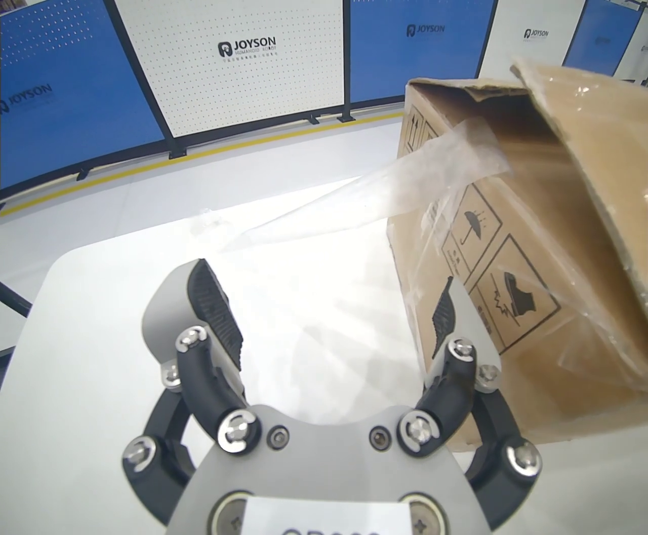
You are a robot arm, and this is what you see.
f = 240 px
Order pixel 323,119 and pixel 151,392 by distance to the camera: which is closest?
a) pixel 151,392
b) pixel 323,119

a

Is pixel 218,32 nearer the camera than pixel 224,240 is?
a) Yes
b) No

b

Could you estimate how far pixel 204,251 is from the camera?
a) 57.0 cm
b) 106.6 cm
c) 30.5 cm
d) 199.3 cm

c

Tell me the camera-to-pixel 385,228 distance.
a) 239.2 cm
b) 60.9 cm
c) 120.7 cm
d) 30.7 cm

d

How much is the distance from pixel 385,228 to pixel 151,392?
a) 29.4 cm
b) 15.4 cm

a

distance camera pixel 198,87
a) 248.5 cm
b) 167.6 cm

b

